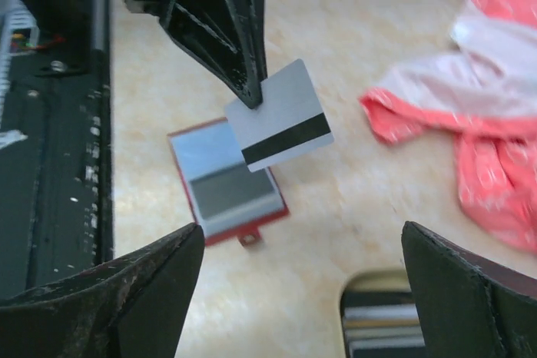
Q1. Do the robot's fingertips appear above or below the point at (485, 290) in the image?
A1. above

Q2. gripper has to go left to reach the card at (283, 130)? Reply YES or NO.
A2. YES

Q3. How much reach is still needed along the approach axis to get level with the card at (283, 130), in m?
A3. 0.095 metres

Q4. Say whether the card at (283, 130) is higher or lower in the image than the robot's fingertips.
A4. higher

